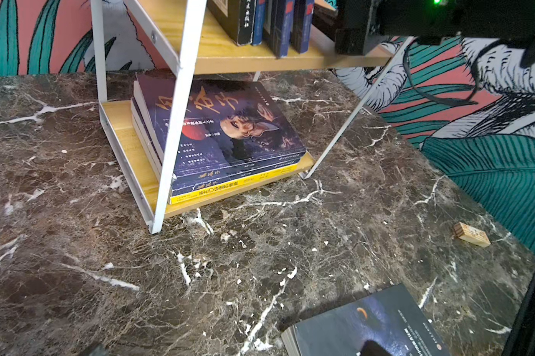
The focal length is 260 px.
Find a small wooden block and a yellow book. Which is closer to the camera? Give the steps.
Small wooden block: pixel (464, 232), depth ≈ 49.9 cm
Yellow book: pixel (247, 181), depth ≈ 36.2 cm
Comparison: 36.2 < 49.9
Answer: yellow book
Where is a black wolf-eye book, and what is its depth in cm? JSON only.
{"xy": [231, 0], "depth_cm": 18.2}
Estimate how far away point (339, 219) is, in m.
0.43
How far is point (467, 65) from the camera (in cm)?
60.5
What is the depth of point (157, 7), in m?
0.20
